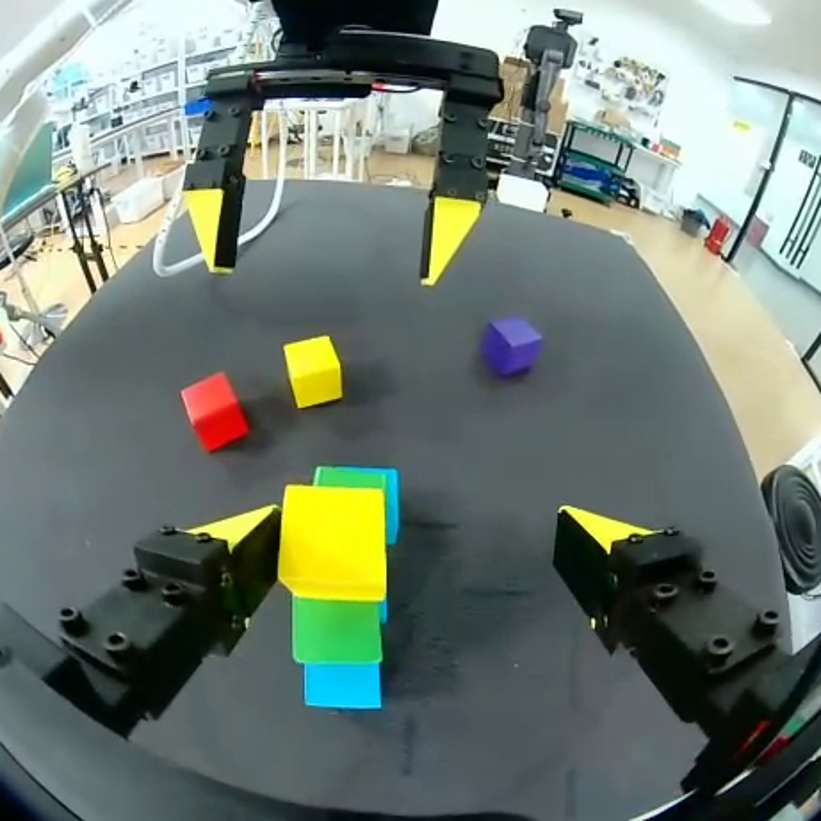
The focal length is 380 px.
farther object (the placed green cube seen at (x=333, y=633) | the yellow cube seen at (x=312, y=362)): yellow cube
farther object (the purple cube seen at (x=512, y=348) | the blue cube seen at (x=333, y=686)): purple cube
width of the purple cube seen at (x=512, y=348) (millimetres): 44
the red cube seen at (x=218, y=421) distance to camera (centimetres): 19.0
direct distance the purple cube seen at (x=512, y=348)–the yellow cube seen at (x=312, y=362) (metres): 0.134
